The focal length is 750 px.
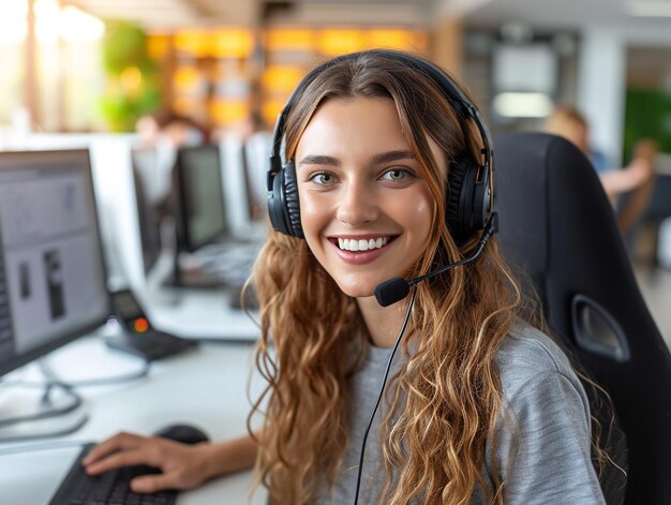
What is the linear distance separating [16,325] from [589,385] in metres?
0.90

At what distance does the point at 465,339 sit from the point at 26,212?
79cm

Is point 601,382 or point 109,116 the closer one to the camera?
point 601,382

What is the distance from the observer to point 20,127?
2.99 m

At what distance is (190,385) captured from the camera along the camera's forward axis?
1516 mm

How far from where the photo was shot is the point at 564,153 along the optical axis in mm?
1015

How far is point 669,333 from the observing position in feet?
14.6

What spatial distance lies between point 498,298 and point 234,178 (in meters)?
2.70

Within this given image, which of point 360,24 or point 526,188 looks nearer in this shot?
point 526,188

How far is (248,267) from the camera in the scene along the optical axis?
8.20ft

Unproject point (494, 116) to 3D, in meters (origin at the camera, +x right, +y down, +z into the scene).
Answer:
(1.92, -1.64, 9.00)

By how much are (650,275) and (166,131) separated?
430cm

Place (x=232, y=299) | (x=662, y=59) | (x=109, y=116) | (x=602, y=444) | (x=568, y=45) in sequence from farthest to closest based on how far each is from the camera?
(x=662, y=59), (x=568, y=45), (x=109, y=116), (x=232, y=299), (x=602, y=444)

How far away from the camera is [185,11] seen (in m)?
7.88

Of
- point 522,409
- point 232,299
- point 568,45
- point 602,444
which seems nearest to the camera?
point 522,409

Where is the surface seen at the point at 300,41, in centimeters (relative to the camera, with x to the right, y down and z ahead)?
(-44, -267, 946)

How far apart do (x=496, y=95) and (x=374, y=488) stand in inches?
335

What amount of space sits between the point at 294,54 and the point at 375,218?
8.90 metres

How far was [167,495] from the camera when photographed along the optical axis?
1.04 meters

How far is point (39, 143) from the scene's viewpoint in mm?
2805

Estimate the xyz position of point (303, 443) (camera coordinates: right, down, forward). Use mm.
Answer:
(-47, 283, 1110)

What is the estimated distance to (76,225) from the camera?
144 cm

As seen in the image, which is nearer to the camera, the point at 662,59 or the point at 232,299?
the point at 232,299
